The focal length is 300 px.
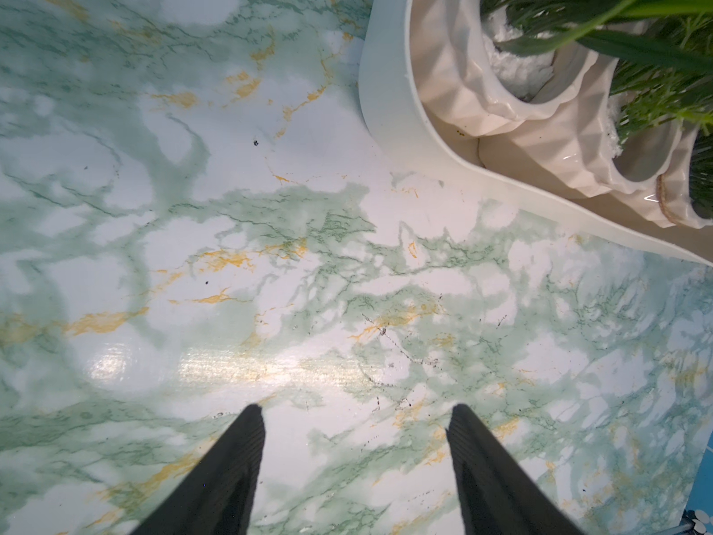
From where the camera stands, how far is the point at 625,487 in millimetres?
445

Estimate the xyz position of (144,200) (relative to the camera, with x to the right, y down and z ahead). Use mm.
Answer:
(-112, -33, 154)

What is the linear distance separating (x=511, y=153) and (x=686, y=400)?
0.55 m

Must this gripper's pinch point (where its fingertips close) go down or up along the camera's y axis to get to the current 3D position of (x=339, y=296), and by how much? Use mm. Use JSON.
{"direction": "up", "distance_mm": 27}

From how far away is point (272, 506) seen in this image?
224 millimetres

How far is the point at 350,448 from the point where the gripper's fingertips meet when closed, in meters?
0.17

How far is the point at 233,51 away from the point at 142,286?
12.9cm

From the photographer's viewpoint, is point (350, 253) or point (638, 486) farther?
point (638, 486)

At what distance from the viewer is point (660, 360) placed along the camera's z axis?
1.355 ft

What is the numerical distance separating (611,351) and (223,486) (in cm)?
44.0

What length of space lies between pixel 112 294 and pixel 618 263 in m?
0.45

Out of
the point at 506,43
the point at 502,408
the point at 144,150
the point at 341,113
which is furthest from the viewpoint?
the point at 502,408

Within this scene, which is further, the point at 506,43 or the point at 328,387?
the point at 328,387

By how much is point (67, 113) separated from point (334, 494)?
285 mm

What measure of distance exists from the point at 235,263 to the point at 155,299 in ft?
0.15

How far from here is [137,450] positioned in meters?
0.18

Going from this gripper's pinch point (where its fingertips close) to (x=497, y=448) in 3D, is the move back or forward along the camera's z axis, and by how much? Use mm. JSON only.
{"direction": "back", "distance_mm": 20}

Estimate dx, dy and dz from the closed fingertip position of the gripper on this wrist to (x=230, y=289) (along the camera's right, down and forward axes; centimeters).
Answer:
(-7.4, -3.4, 8.3)

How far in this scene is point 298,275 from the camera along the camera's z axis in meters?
0.20

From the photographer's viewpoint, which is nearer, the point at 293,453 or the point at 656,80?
the point at 656,80

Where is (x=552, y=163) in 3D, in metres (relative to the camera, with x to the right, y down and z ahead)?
(0.118, -0.059, 0.180)

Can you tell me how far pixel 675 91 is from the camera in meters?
0.15

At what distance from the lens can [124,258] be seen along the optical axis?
0.16m

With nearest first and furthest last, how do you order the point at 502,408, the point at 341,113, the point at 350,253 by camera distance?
the point at 341,113
the point at 350,253
the point at 502,408

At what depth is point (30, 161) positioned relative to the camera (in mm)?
133

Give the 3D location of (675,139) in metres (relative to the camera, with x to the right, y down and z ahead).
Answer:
(0.194, -0.073, 0.182)

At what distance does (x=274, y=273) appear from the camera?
18.9 cm
